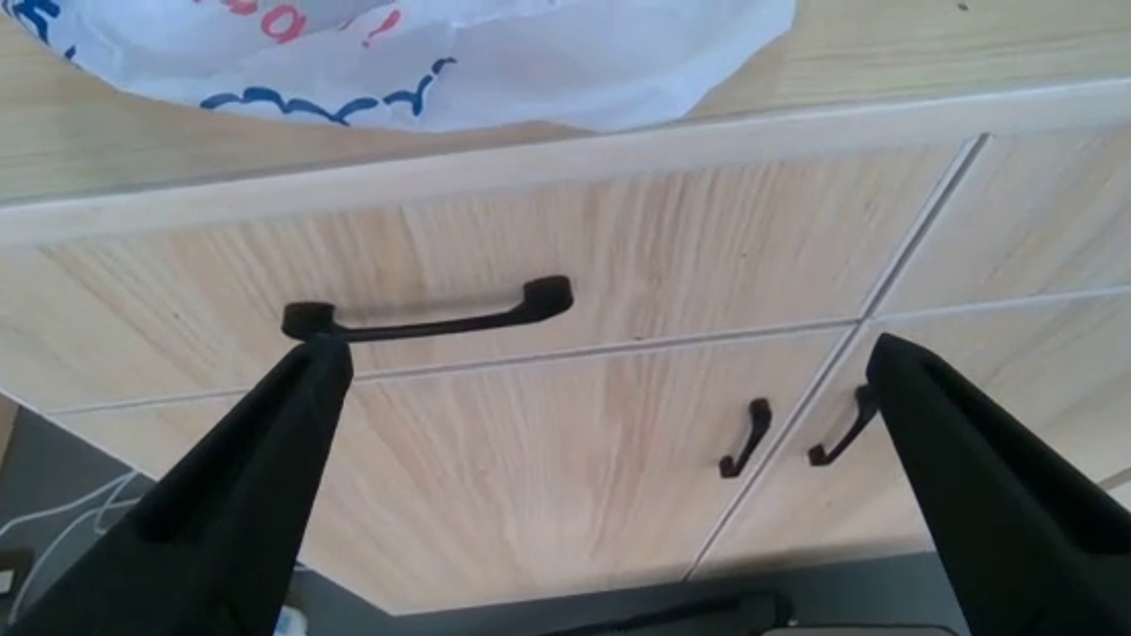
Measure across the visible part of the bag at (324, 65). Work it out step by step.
True size ~ 18.1 cm
Edges: (78, 65), (739, 65)
Size in pixels = 739 - 78 = 661 px
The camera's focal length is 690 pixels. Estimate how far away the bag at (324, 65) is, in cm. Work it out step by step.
Depth = focal length * true size / size in pixels = 690 * 18.1 / 661 = 18.9 cm
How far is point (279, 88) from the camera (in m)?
0.18
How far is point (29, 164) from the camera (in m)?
0.24
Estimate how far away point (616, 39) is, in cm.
20.5
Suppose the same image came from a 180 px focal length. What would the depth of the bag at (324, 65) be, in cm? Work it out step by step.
Depth = focal length * true size / size in pixels = 180 * 18.1 / 661 = 4.9 cm
